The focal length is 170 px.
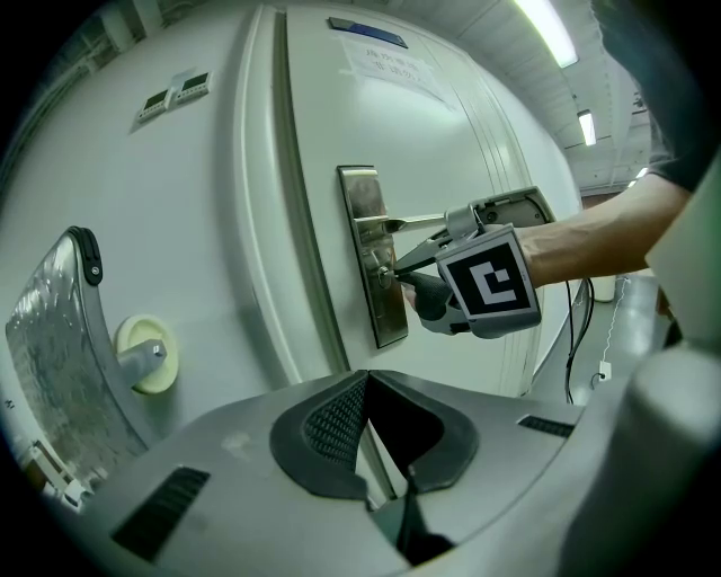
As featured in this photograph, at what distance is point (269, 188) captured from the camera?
22.3 centimetres

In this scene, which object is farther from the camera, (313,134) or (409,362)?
(409,362)

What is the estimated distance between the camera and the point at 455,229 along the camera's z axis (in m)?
0.138

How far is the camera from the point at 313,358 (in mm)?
268

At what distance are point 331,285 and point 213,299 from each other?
0.647 ft

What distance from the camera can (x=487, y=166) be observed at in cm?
41.0

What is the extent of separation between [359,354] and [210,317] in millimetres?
261

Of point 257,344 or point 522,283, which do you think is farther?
point 257,344

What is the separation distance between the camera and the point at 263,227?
0.228 metres

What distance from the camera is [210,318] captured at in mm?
220

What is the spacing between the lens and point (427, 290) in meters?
0.180

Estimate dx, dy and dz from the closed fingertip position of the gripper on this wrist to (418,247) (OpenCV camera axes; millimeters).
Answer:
(59, -102, 90)

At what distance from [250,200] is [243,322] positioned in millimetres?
195

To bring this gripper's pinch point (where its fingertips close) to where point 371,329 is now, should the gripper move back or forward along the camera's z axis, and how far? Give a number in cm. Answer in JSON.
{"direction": "forward", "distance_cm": 17.4}

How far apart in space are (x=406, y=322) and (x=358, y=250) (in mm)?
159

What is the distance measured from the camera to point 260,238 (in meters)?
0.228

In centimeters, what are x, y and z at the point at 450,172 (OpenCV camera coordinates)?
(20.8, -27.7, 34.1)

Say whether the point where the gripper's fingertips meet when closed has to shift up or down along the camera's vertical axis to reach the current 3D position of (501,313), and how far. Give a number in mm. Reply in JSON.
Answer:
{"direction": "up", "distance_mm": 36}

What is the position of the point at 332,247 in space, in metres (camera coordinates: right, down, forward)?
(-0.047, -0.061, 0.251)

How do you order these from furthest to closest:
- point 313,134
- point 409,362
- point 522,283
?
point 409,362 → point 313,134 → point 522,283

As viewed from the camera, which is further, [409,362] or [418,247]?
[409,362]

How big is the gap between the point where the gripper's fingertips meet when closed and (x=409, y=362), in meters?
0.258

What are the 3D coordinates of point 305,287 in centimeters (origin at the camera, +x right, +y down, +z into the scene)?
(-9.0, 0.1, 25.6)

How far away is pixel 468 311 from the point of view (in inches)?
4.36

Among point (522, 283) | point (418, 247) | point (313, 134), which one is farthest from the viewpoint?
point (313, 134)

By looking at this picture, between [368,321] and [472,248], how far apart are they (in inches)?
8.46

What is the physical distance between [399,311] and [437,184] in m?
0.291
